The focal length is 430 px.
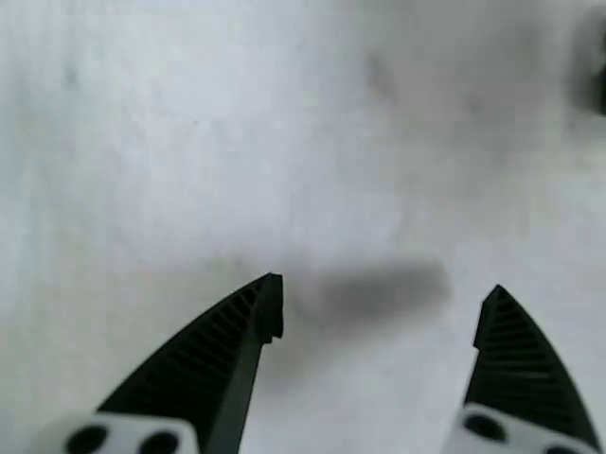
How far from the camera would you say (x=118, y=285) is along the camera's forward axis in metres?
0.139

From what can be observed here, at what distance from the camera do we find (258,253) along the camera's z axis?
137 millimetres

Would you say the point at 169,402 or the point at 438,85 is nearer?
the point at 169,402

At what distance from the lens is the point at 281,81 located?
14.1cm

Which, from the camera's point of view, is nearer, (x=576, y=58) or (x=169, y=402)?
(x=169, y=402)

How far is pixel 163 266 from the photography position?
13.9 cm

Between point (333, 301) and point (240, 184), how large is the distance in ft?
0.158

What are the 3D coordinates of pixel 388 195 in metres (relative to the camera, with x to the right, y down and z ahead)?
(0.027, -0.010, 0.136)

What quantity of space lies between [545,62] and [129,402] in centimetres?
14.9

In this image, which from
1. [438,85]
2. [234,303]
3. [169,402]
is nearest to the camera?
[169,402]

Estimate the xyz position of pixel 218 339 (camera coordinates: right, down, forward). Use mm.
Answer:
(-20, 27, 103)

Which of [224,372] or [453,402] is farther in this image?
[453,402]

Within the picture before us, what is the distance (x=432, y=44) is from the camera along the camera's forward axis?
0.139 m

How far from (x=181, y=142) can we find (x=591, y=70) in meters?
0.133

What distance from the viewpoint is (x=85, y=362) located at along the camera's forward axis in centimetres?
13.8

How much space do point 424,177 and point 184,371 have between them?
0.296ft

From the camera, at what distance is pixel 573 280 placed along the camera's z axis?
13.0cm

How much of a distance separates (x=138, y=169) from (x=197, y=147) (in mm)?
21

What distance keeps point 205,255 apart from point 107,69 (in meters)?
0.072

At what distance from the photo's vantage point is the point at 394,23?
14.0 cm

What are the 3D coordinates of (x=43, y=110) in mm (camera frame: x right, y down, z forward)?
(-88, -40, 146)

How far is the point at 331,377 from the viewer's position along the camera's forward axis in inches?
5.20

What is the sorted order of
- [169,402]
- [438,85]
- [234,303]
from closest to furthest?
[169,402] < [234,303] < [438,85]
